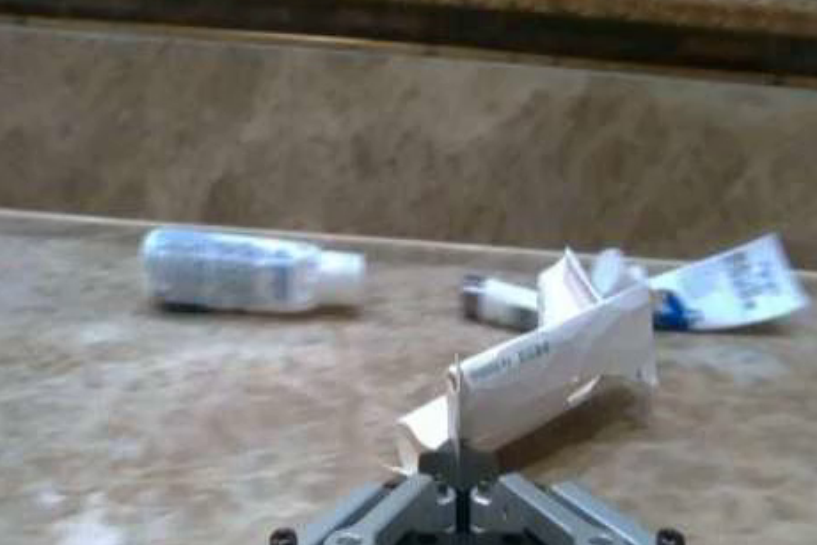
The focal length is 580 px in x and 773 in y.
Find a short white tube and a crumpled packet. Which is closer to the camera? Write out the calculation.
Short white tube: at (247, 270), depth ≈ 36.1 cm
Crumpled packet: at (547, 354), depth ≈ 26.3 cm
Compare the depths: 26.3 < 36.1
Closer to the camera: crumpled packet
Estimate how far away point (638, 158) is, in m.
0.504
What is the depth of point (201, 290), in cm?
36.1
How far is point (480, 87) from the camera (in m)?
0.492
